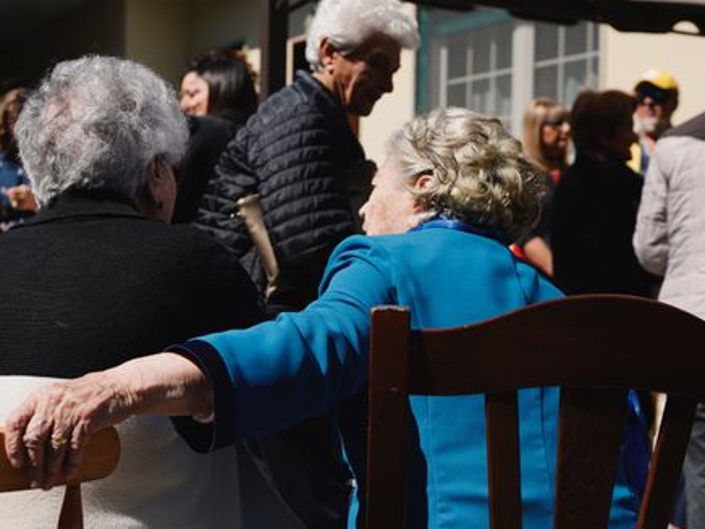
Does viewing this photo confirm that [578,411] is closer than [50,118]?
Yes

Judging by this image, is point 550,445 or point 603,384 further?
point 550,445

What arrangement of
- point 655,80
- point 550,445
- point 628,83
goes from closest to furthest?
point 550,445 → point 655,80 → point 628,83

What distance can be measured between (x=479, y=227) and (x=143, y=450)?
0.59 m

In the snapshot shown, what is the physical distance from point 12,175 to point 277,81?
1.59m

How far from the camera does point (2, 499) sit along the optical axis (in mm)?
1505

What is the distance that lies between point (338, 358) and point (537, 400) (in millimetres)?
295

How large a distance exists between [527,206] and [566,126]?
374 cm

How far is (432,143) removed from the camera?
1.76 m

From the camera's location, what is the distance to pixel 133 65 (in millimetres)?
1886

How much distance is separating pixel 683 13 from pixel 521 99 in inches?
123

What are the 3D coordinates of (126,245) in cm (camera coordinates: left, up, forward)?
(32, 3, 163)

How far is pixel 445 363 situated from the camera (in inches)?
49.6

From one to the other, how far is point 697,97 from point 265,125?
461 centimetres

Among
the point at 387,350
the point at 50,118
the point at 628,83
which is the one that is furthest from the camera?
the point at 628,83

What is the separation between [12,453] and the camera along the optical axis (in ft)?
3.95

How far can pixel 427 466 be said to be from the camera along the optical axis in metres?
1.47

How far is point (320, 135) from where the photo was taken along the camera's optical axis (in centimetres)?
273

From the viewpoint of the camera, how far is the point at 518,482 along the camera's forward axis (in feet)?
4.19

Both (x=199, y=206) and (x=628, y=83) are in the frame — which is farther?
(x=628, y=83)

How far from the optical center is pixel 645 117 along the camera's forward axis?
5.25 meters

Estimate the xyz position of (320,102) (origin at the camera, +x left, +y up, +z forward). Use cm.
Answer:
(8, 39, 281)

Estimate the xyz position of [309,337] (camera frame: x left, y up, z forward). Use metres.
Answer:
(0.05, -0.09, 1.39)
